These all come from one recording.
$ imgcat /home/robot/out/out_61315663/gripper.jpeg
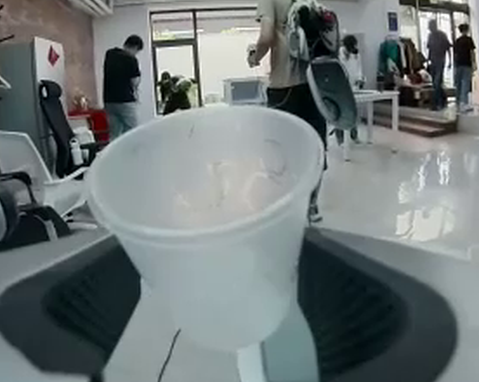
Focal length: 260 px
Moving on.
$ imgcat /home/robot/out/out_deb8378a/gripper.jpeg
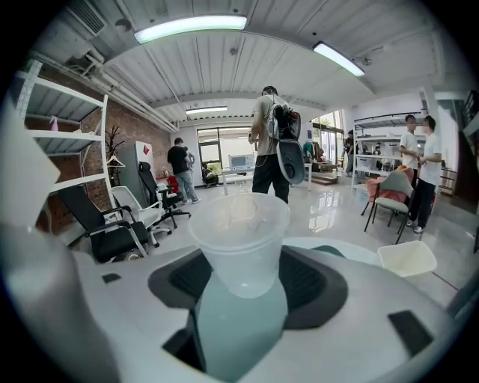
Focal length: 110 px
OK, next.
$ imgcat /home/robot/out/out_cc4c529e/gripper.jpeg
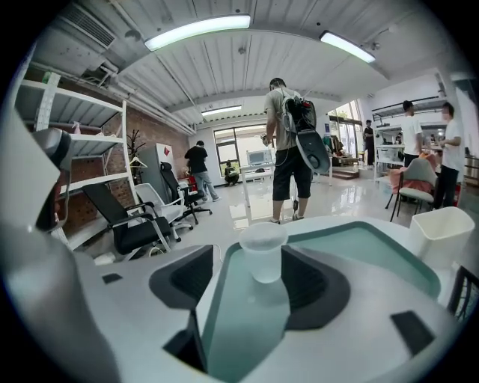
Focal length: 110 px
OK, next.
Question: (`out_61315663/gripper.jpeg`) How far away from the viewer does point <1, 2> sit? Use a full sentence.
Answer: From the lens, point <1, 2> is about 1.51 m away.

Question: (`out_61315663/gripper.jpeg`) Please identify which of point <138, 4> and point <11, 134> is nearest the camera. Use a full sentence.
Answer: Comparing how far point <138, 4> and point <11, 134> are from the camera, the nearer is point <11, 134>.

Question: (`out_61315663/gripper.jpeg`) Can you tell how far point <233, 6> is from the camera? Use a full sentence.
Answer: Looking through the camera, point <233, 6> is about 3.99 m away.

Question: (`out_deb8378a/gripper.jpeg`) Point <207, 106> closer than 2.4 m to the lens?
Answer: No.

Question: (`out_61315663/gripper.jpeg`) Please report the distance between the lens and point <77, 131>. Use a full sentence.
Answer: Point <77, 131> appears at a camera distance of 2.03 m.

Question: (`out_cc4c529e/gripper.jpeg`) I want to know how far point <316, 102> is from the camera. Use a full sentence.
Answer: The depth of point <316, 102> is 3.03 m.

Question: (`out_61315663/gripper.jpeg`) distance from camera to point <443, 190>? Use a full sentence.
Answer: The z-distance from the camera to point <443, 190> is 2.16 m.

